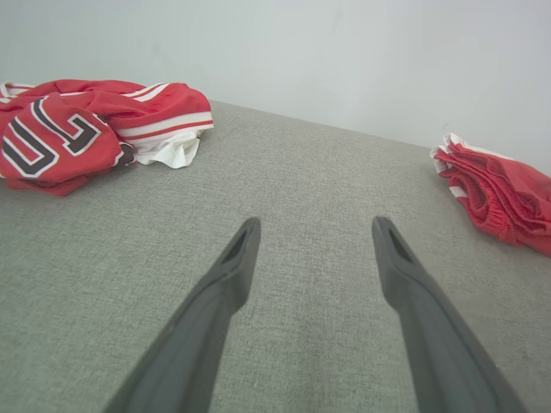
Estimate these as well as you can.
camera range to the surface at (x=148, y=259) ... 18.6 cm
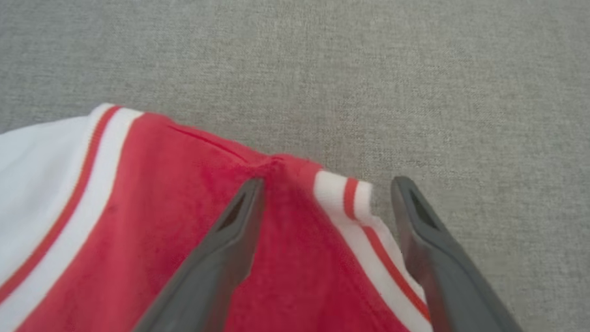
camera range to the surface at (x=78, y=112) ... 14.4 cm
